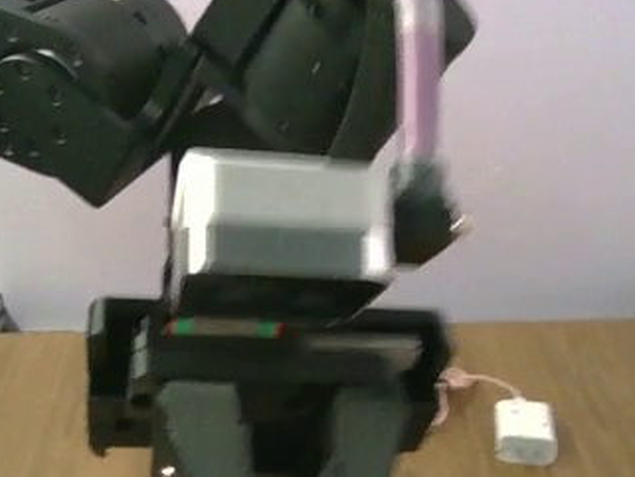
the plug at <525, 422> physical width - 4 cm.
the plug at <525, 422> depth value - 59 cm.
